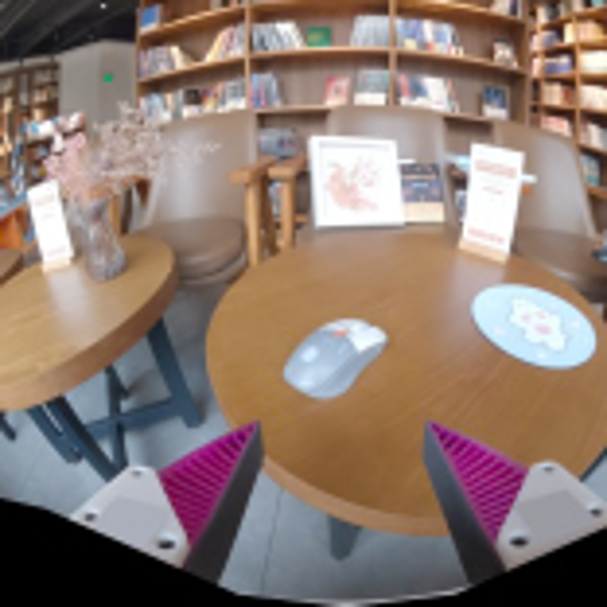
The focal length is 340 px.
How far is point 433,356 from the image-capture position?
36.9 cm

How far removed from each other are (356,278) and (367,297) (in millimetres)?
61

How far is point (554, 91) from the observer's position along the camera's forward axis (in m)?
2.277

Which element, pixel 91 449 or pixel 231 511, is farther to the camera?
pixel 91 449

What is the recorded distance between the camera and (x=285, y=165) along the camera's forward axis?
96.0cm

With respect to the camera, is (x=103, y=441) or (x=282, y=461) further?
(x=103, y=441)

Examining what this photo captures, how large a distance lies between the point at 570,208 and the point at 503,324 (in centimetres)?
106.3

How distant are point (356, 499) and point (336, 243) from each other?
0.519 meters

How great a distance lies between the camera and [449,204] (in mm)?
1048

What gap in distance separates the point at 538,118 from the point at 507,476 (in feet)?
14.343

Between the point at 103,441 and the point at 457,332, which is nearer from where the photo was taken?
the point at 457,332

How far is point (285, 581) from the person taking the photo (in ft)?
1.761

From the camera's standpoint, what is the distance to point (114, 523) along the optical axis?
0.223ft

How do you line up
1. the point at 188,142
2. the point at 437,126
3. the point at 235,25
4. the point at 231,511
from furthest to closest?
the point at 235,25
the point at 188,142
the point at 437,126
the point at 231,511

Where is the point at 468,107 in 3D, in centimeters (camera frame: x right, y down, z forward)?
(106.4, -132.6, 180.2)

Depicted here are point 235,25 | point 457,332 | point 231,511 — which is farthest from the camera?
point 235,25

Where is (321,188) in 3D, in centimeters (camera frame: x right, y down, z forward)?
(4.7, -34.4, 98.5)

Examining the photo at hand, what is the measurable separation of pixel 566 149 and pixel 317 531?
1.583 metres

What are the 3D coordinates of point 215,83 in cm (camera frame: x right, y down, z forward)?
(-65.2, -149.0, 192.8)

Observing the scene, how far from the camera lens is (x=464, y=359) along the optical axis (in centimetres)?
35.8

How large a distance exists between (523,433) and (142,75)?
103.54 inches

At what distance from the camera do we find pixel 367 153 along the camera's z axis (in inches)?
39.21

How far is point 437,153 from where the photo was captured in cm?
105.8
